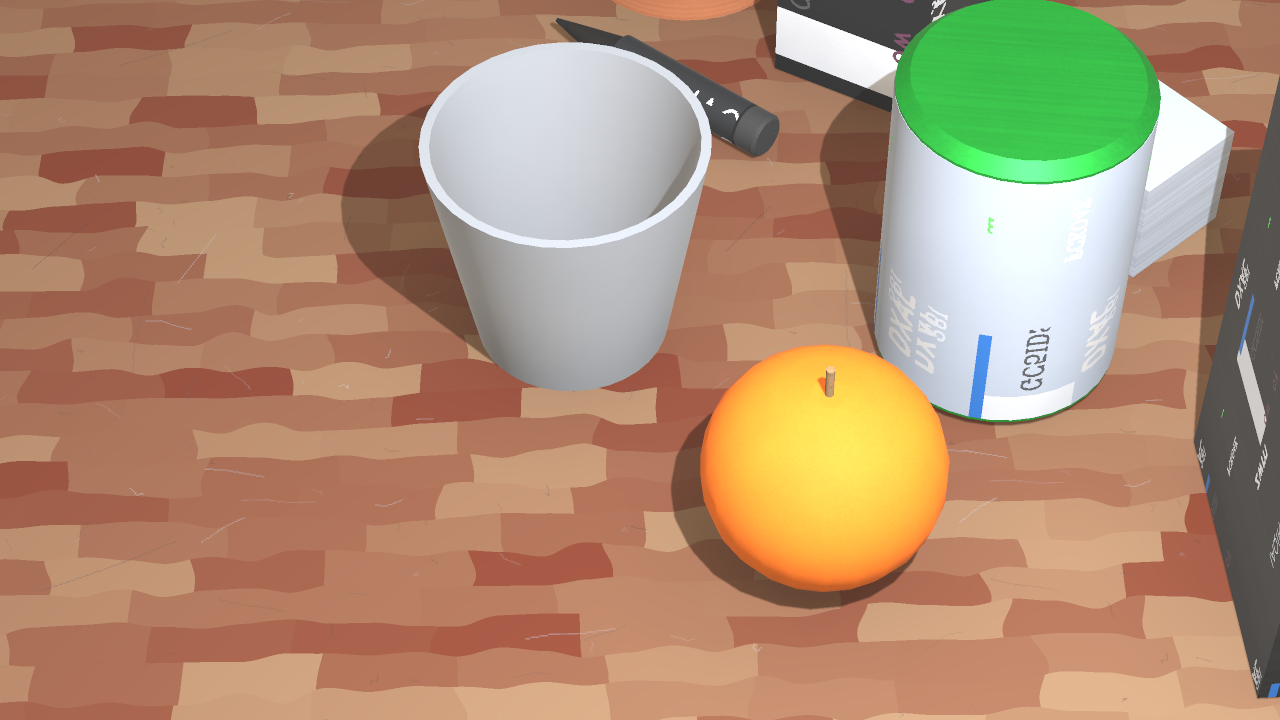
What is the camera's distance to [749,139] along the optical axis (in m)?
0.864

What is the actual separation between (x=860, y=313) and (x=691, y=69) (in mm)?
111

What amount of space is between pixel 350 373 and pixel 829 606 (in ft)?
0.552

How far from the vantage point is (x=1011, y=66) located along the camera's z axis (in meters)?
0.740

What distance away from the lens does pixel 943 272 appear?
2.474 ft

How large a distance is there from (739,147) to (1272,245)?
0.738 ft

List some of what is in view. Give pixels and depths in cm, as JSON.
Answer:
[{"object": "can", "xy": [1012, 206], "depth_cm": 72.4}]

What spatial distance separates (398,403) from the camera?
80.6 centimetres

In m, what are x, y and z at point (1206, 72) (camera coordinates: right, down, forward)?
(0.192, -0.097, 0.898)

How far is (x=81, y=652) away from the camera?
0.747m

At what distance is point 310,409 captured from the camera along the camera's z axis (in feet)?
2.639

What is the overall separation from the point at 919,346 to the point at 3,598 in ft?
0.905

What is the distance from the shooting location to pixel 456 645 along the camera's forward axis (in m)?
0.747

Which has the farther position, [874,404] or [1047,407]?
[1047,407]

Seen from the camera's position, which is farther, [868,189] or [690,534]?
[868,189]

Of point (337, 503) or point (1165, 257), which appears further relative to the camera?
point (1165, 257)

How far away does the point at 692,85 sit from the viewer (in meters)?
0.875

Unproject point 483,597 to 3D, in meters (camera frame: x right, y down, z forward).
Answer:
(-0.045, 0.068, 0.758)
